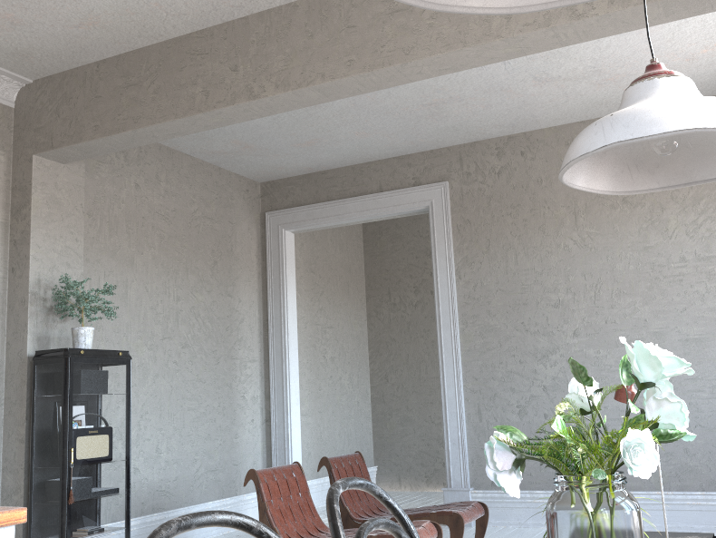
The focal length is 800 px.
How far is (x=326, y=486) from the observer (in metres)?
8.65

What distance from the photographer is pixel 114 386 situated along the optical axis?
5.17m

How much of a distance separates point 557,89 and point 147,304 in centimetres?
362

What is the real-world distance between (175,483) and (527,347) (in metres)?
3.09

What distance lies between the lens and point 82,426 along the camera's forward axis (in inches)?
192

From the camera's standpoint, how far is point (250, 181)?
8022mm

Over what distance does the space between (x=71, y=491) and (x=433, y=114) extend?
151 inches

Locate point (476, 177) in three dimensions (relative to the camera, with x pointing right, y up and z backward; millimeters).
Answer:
(1052, 815, -7131)

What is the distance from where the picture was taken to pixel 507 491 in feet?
3.97

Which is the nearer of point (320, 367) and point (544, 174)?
point (544, 174)

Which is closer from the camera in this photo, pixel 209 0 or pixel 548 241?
pixel 209 0

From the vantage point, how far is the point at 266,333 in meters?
7.91

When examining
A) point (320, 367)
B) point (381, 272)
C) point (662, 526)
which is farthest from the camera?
point (381, 272)

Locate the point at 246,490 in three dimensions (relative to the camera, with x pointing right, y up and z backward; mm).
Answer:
(-1023, -2018, -7376)

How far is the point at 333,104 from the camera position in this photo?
6119 mm

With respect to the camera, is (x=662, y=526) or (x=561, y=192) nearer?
(x=662, y=526)

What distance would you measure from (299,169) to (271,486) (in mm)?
3836

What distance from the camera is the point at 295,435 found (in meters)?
7.69

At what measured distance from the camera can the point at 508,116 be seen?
6.57 metres

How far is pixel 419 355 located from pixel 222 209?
3.35m

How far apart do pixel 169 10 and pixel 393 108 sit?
2200 mm

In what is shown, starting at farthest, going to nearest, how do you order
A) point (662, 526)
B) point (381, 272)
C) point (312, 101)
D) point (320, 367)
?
point (381, 272), point (320, 367), point (662, 526), point (312, 101)

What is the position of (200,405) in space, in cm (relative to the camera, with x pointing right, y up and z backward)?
(-135, -117, -692)
